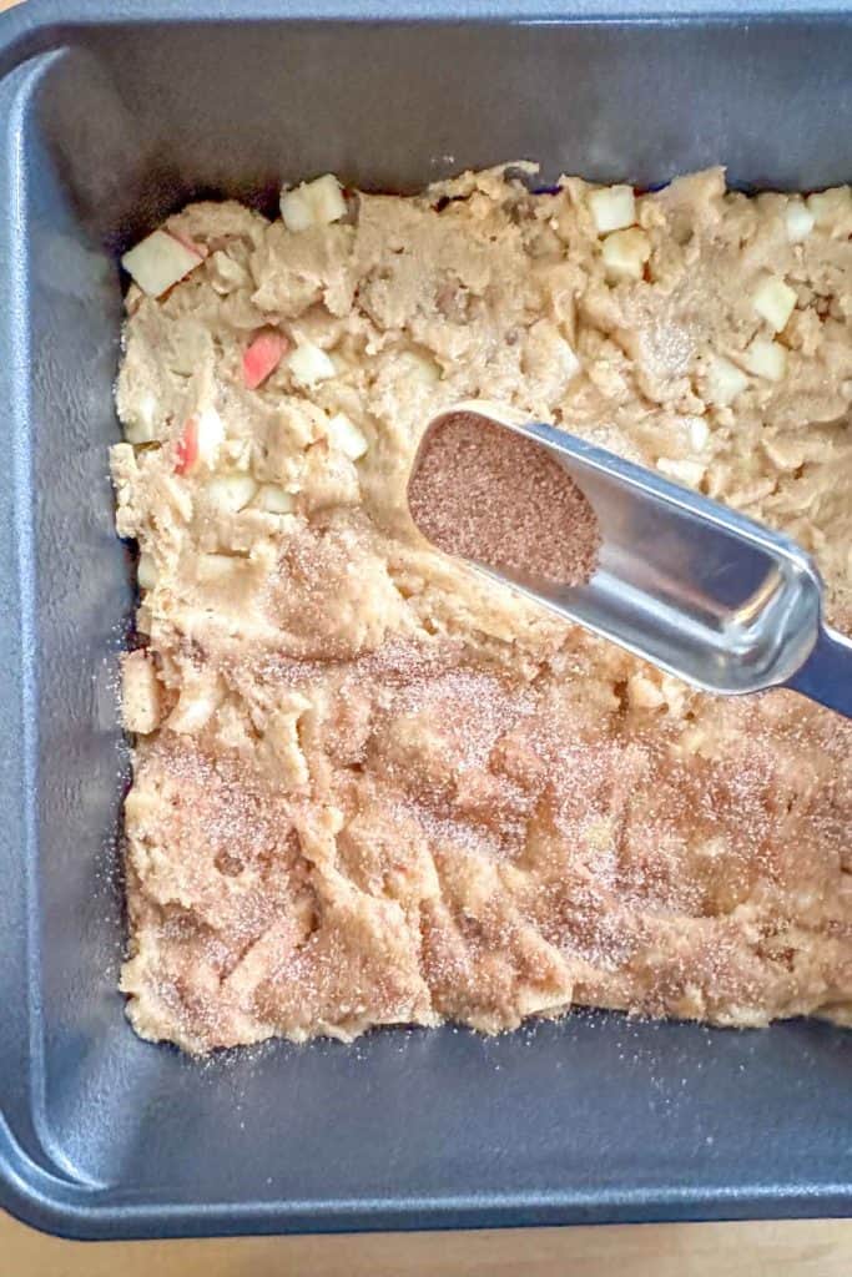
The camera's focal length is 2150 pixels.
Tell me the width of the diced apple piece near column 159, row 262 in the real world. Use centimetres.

1.3 centimetres

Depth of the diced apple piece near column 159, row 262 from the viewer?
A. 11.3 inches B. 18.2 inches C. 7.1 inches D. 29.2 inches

B

